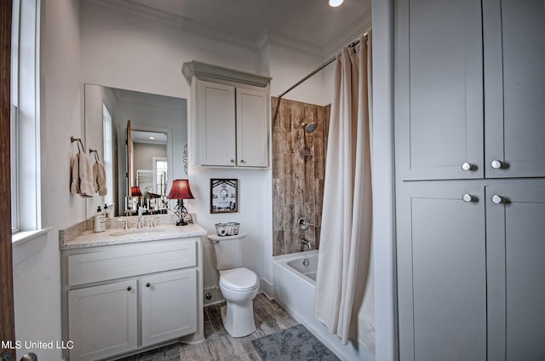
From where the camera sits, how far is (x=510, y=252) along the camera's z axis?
819 mm

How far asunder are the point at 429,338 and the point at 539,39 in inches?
46.8

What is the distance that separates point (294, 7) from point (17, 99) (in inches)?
87.9

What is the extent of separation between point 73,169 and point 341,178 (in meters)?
1.94

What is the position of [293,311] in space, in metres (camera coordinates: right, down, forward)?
(0.20, 1.27, 2.30)

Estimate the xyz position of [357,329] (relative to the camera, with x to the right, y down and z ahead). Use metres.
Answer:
(0.56, 0.99, 1.57)

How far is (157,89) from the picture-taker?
235cm

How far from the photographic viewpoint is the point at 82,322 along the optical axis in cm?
159

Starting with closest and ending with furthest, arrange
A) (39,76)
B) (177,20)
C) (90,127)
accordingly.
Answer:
(39,76) → (90,127) → (177,20)

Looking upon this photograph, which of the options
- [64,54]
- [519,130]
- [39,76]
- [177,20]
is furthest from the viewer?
[177,20]

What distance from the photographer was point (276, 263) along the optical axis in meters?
2.62

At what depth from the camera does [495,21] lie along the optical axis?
2.77 ft

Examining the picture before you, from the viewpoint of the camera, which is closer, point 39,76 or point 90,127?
point 39,76

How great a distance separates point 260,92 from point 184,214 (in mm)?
1542

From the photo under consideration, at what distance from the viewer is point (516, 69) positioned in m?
0.80

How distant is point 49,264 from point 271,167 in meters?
1.93

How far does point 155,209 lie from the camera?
2342 mm

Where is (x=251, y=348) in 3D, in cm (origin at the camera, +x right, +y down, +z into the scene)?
(-16, 132, 186)

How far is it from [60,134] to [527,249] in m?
2.43

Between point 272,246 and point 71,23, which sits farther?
point 272,246

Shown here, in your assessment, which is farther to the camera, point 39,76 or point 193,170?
point 193,170

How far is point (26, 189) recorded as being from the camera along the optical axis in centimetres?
121

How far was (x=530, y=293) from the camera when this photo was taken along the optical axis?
78cm
